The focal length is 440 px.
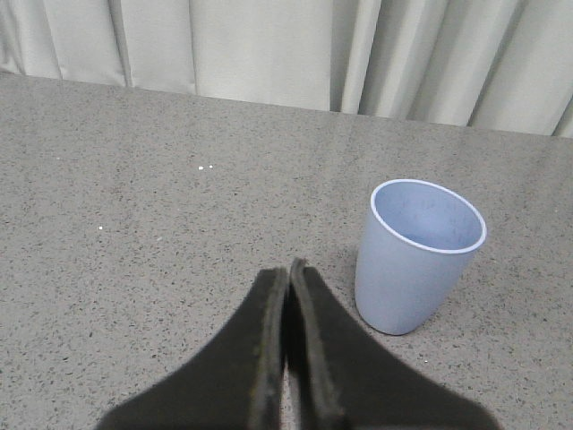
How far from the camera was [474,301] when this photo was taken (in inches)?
15.17

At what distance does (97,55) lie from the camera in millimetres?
583

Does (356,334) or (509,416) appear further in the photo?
(509,416)

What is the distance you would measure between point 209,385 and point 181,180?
1.358 feet

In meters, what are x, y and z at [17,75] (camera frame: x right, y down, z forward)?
(-0.363, -0.161, 0.596)

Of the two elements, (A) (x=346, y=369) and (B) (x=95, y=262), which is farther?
(B) (x=95, y=262)

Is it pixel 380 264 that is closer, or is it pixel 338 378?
pixel 338 378

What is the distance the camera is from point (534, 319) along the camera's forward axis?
378 mm

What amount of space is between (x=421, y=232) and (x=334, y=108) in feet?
1.145

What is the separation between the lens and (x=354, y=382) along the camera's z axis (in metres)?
0.066

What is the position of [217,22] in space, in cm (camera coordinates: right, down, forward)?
(-9.1, -22.4, 57.5)

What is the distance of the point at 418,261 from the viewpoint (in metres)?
0.277

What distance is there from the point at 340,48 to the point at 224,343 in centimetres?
58.0

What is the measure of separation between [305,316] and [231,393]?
0.096 feet

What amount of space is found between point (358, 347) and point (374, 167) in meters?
0.475

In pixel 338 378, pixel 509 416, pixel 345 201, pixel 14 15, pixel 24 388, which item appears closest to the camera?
pixel 338 378

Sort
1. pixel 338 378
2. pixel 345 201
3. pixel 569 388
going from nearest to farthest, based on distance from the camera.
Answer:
pixel 338 378 → pixel 569 388 → pixel 345 201

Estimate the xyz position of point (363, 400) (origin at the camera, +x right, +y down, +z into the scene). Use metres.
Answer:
(0.011, 0.029, 0.062)

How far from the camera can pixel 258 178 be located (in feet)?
1.595

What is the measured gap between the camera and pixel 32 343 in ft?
0.982

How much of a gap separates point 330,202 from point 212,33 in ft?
0.942

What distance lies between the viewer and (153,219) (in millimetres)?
410

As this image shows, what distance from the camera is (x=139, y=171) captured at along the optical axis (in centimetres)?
46.7
